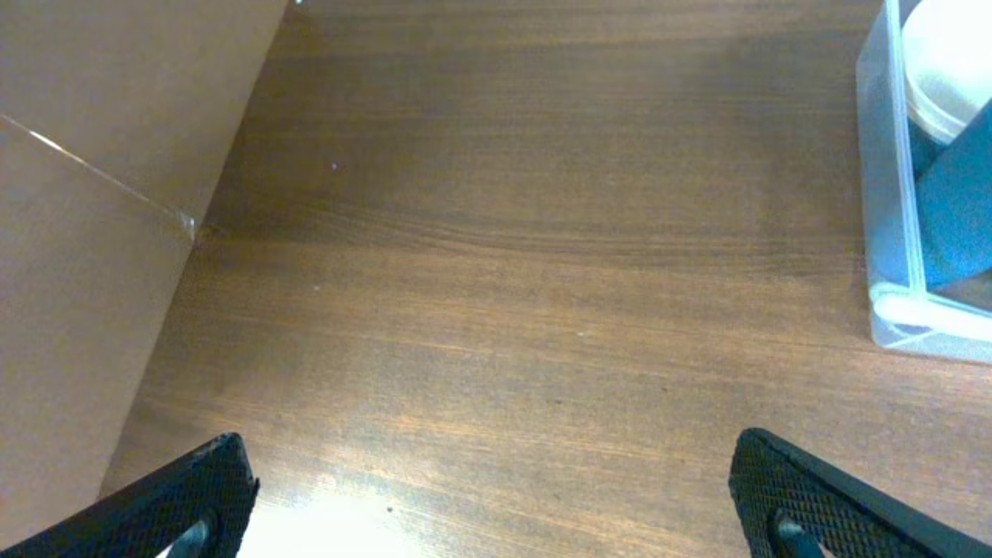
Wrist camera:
Sideways adjustment for the container at (935, 323)?
Answer:
0.278 m right.
Give the depth of the container at (935, 323) relative to the camera.
Answer:
0.315 m.
